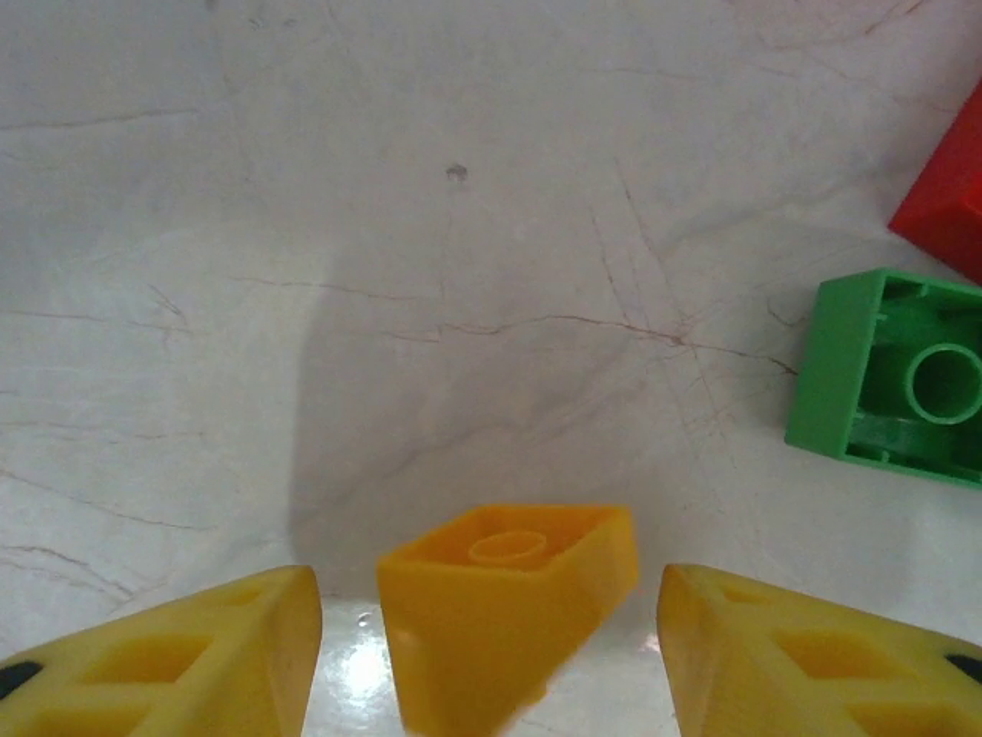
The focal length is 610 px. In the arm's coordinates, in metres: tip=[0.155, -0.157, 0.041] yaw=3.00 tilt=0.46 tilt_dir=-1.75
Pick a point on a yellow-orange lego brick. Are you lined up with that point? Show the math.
Yellow-orange lego brick: pixel (507, 607)
Spot straight below the gripper: (487, 598)
Error right in the image ≈ 0.003 m
Error up in the image ≈ 0.002 m
Image right, in the arm's axes = (cos(yaw), sin(yaw)) = (cos(3.00), sin(3.00)) = (-0.990, 0.141)
Image up, in the arm's axes = (-sin(yaw), cos(yaw)) = (-0.141, -0.990)
Move = error right × image right + error up × image up = 0.003 × (-0.990, 0.141) + 0.002 × (-0.141, -0.990) = (-0.003, -0.002) m
Target = tip + move = (0.155, -0.157) + (-0.003, -0.002) = (0.152, -0.159) m
Distance to move = √((-0.003)² + (-0.002)²) = 0.004 m
Lined up (within 0.02 m)? 0.004 < 0.02, so yes
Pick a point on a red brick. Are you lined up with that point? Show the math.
Red brick: pixel (952, 192)
Spot straight below the gripper: (487, 598)
Error right in the image ≈ 0.082 m
Error up in the image ≈ 0.065 m
Image right, in the arm's axes = (cos(yaw), sin(yaw)) = (cos(3.00), sin(3.00)) = (-0.990, 0.141)
Image up, in the arm's axes = (-sin(yaw), cos(yaw)) = (-0.141, -0.990)
Move = error right × image right + error up × image up = 0.082 × (-0.990, 0.141) + 0.065 × (-0.141, -0.990) = (-0.090, -0.053) m
Target = tip + move = (0.155, -0.157) + (-0.090, -0.053) = (0.065, -0.210) m
Distance to move = √((-0.090)² + (-0.053)²) = 0.104 m
Lined up (within 0.02 m)? 0.104 ≥ 0.02, so no
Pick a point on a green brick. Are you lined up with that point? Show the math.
Green brick: pixel (898, 376)
Spot straight below the gripper: (487, 598)
Error right in the image ≈ 0.069 m
Error up in the image ≈ 0.033 m
Image right, in the arm's axes = (cos(yaw), sin(yaw)) = (cos(3.00), sin(3.00)) = (-0.990, 0.141)
Image up, in the arm's axes = (-sin(yaw), cos(yaw)) = (-0.141, -0.990)
Move = error right × image right + error up × image up = 0.069 × (-0.990, 0.141) + 0.033 × (-0.141, -0.990) = (-0.073, -0.023) m
Target = tip + move = (0.155, -0.157) + (-0.073, -0.023) = (0.082, -0.180) m
Distance to move = √((-0.073)² + (-0.023)²) = 0.077 m
Lined up (within 0.02 m)? 0.077 ≥ 0.02, so no
